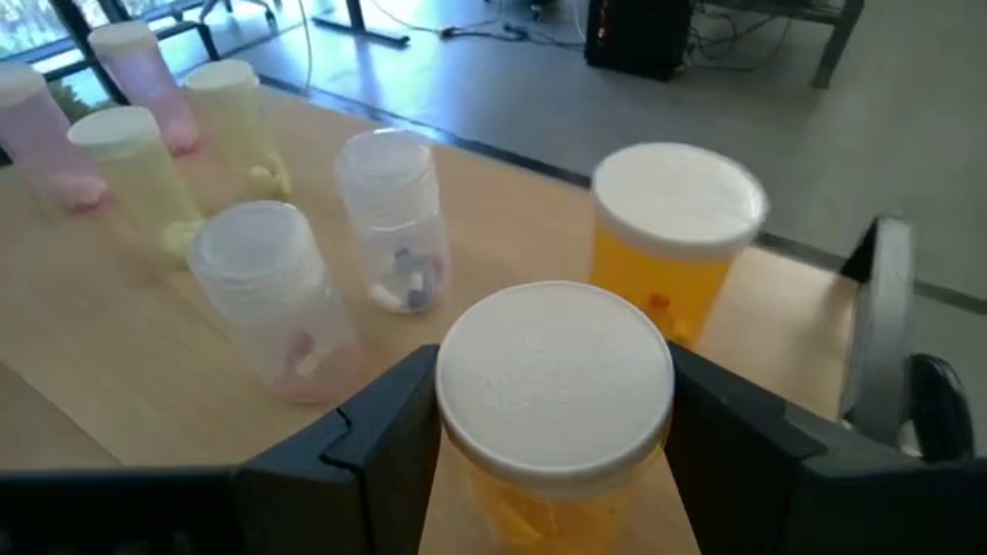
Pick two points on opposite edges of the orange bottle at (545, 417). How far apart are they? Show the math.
True size ≈ 3.9 cm
Edges: (443, 417), (670, 417)
Apparent size = 670 − 443 = 227 px
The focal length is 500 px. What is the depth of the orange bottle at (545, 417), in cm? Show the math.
Distance from the camera = focal length × true size ÷ apparent size = 500 × 3.9 ÷ 227 = 8.6 cm
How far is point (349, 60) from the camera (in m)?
2.695
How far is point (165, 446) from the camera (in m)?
0.155
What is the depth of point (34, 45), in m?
2.610
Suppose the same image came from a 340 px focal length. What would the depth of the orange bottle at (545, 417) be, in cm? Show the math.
Distance from the camera = focal length × true size ÷ apparent size = 340 × 3.9 ÷ 227 = 5.8 cm
